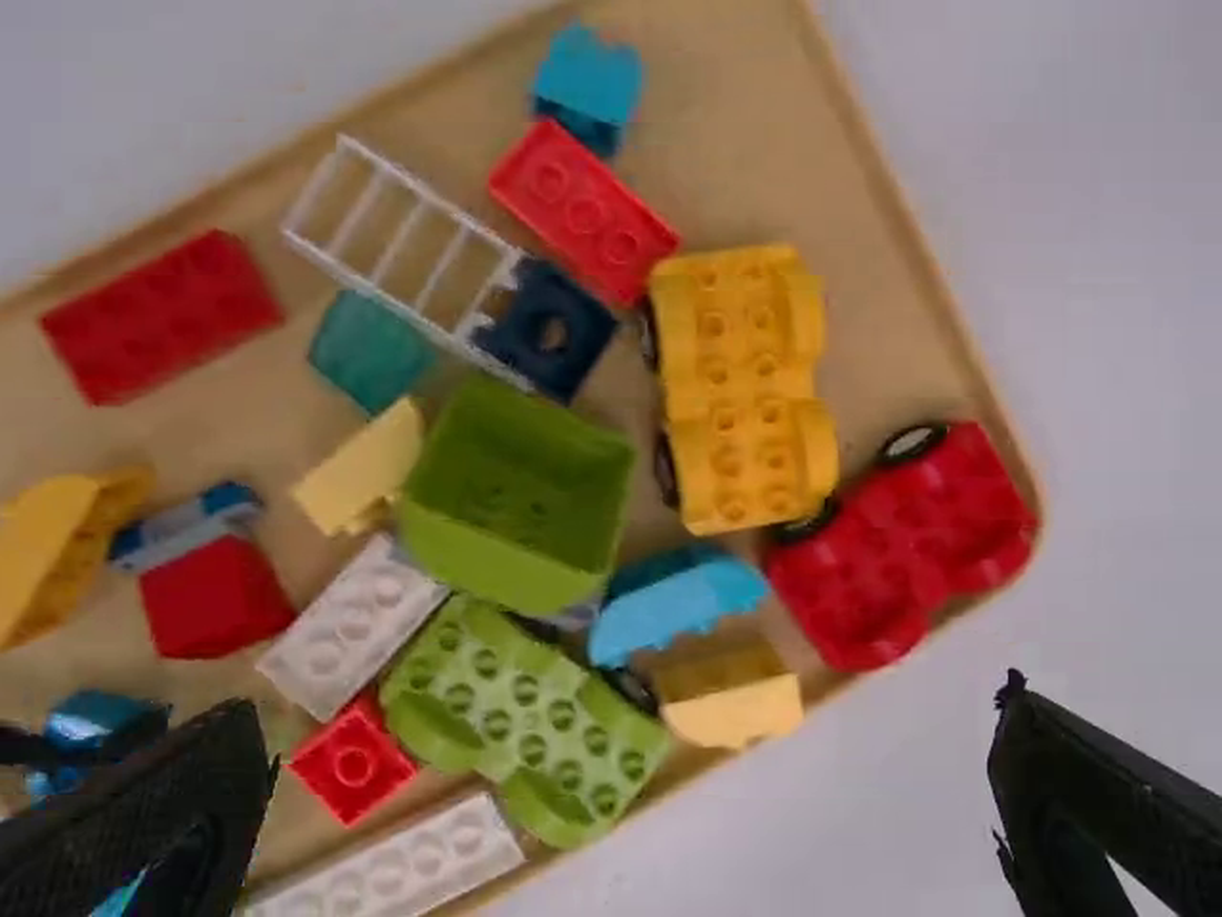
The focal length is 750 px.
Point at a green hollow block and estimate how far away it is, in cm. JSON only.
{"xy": [518, 488], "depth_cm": 24.3}
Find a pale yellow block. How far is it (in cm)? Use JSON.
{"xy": [730, 698], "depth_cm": 25.6}
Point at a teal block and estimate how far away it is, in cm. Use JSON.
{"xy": [678, 598], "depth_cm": 25.1}
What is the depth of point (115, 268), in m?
0.248
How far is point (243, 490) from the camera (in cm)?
25.2
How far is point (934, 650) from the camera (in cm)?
30.0
